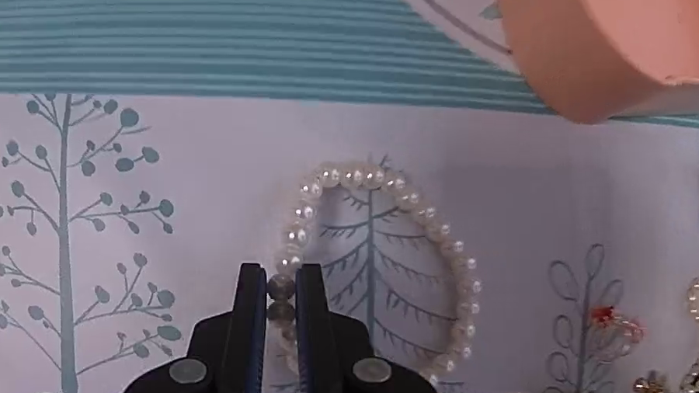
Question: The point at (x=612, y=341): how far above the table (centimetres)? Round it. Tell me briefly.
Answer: Its height is 0 cm.

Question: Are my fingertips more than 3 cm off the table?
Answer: No.

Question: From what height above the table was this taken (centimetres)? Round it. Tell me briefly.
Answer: The camera is at 15 cm.

